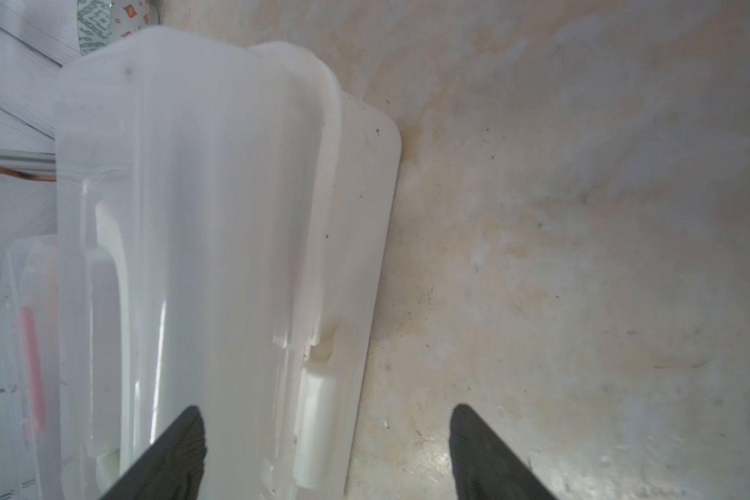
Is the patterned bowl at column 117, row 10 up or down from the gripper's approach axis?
Up.

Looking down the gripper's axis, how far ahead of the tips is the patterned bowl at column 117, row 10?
0.312 m.

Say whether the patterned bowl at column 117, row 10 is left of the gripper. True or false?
true

